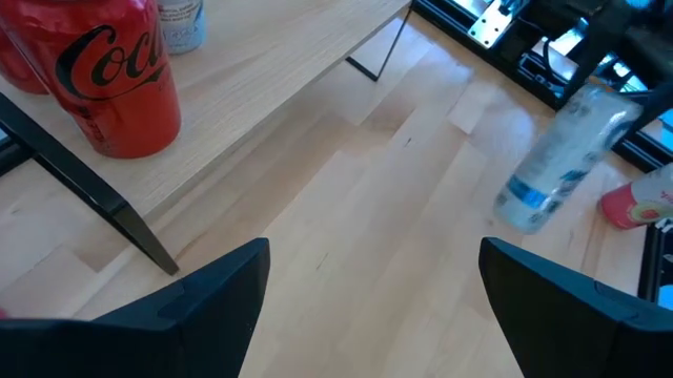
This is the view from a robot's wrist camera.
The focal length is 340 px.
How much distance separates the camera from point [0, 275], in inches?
12.3
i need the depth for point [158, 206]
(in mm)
230
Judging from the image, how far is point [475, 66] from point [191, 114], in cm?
53.9
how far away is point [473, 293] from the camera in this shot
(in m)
0.425
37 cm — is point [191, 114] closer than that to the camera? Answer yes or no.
yes
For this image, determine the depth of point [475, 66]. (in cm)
62.3
